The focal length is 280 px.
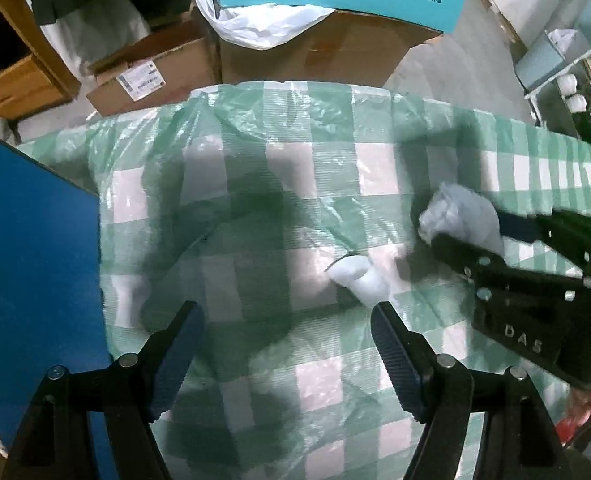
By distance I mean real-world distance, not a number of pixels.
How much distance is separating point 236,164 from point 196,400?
13.6 cm

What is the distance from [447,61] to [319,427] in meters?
1.003

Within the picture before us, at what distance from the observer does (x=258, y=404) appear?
0.138 m

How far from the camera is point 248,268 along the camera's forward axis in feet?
0.474

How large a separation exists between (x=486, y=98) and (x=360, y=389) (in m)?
0.992

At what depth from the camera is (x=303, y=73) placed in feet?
1.313

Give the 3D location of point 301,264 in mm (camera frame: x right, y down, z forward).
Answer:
(3, 14, 156)

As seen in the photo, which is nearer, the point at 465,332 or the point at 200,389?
the point at 200,389

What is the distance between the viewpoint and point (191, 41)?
0.372 metres

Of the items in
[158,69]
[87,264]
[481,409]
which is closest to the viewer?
[481,409]

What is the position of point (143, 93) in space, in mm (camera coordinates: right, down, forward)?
(-294, -283, 416)

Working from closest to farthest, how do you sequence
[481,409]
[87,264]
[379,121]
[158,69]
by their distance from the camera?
[481,409] → [87,264] → [379,121] → [158,69]

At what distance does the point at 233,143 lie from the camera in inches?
5.42

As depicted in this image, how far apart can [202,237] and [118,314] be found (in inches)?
3.00

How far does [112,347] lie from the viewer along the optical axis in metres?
0.137

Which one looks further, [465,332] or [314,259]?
[465,332]

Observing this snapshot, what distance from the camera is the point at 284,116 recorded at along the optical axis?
152mm

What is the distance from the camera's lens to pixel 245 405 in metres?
0.135

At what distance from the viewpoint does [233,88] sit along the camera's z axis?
14.1 centimetres

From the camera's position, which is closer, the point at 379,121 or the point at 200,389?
the point at 200,389

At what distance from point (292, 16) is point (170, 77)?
0.984ft

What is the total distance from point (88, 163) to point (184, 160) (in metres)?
0.081

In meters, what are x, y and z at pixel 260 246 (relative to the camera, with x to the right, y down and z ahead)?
(-0.019, 0.004, 0.148)
